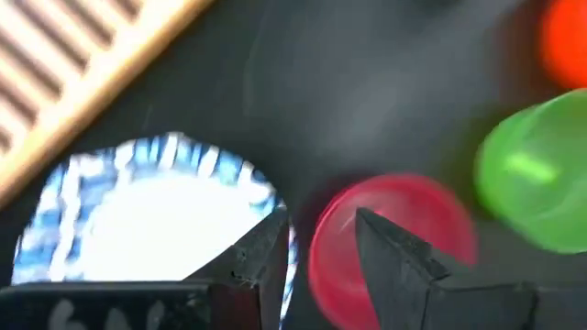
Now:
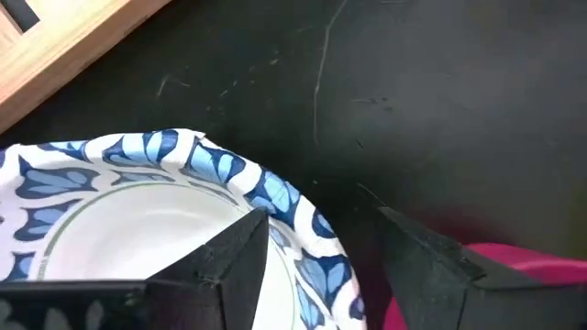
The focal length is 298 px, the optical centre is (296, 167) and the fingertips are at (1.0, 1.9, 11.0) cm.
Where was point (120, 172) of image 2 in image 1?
[133, 175]
